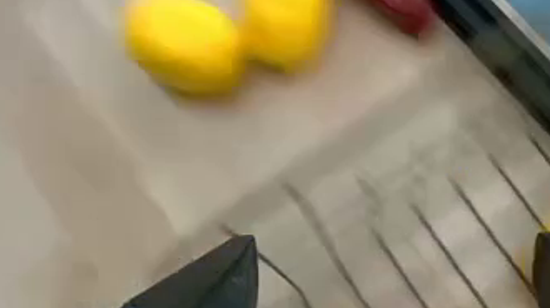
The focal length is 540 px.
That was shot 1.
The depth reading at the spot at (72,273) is 301 millimeters.
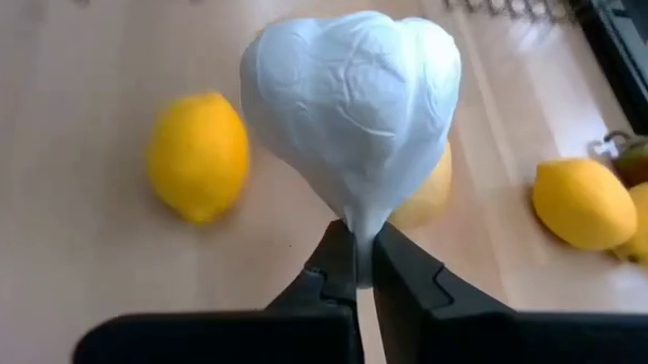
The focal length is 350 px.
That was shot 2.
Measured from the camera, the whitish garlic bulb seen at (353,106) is 81 millimeters away.
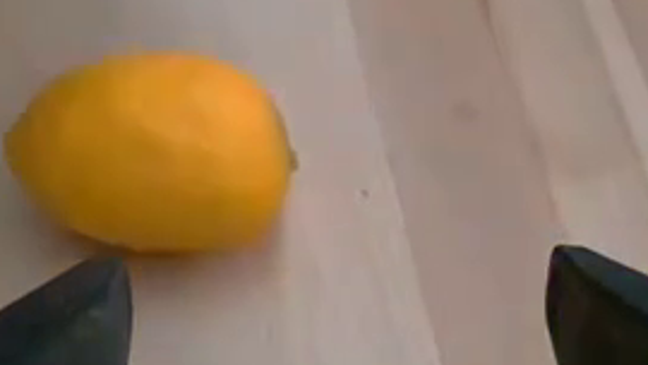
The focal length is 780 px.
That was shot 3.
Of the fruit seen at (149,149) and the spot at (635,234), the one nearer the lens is the fruit seen at (149,149).
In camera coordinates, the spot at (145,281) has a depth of 229 millimeters.
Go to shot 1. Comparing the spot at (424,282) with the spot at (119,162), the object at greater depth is the spot at (119,162).
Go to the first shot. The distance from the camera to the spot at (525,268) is 267 millimeters.
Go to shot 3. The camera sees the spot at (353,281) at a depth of 235 millimeters.
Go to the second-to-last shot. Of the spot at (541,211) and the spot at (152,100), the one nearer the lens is the spot at (152,100).
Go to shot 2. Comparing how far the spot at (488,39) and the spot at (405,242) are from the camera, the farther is the spot at (488,39).
